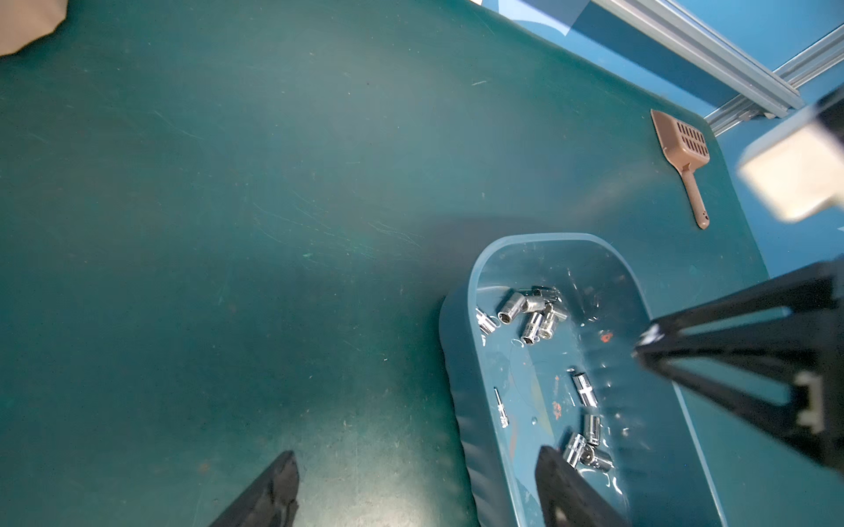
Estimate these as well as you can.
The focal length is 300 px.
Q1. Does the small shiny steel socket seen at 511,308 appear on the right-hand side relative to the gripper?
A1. yes

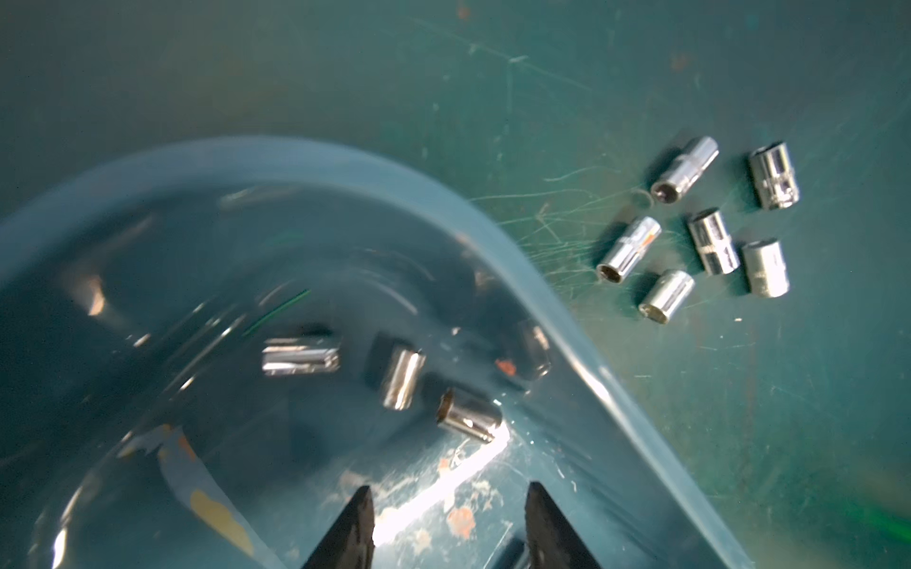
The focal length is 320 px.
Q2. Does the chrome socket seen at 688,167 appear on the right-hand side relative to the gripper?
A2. yes

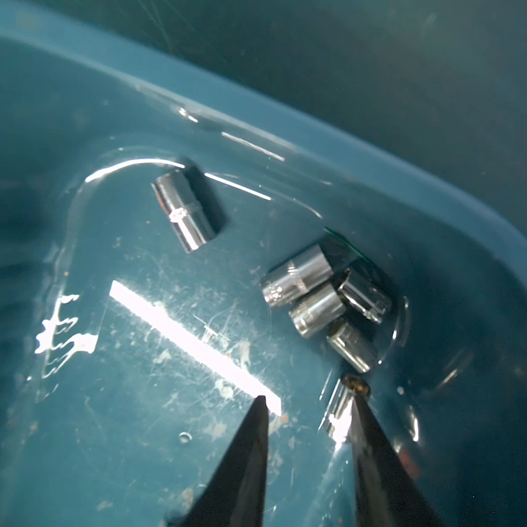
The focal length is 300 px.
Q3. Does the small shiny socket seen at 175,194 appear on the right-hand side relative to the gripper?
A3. no

